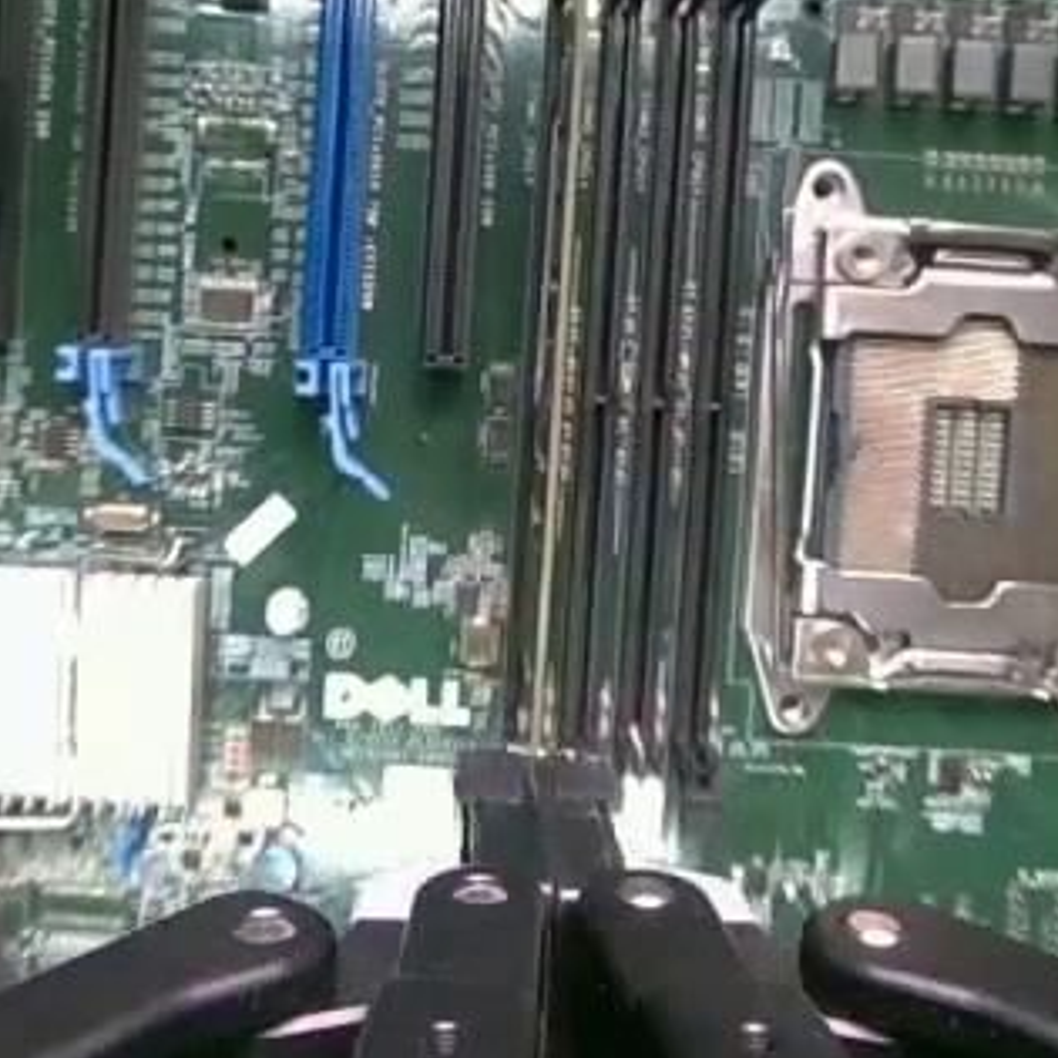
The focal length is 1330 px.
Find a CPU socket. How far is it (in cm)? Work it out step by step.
Position in the image: (965, 408)
Edges: (954, 688), (979, 226)
Size in the image = √((979 − 954)² + (688 − 226)²) = 463 px
Physical size ≈ 8.3 cm
Depth = focal length × physical size / size in the image = 1330 × 8.3 / 463 = 23.8 cm
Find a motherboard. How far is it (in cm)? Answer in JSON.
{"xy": [623, 82], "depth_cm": 23.6}
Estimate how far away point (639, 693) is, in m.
0.237
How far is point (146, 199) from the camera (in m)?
0.239
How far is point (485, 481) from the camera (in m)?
0.240
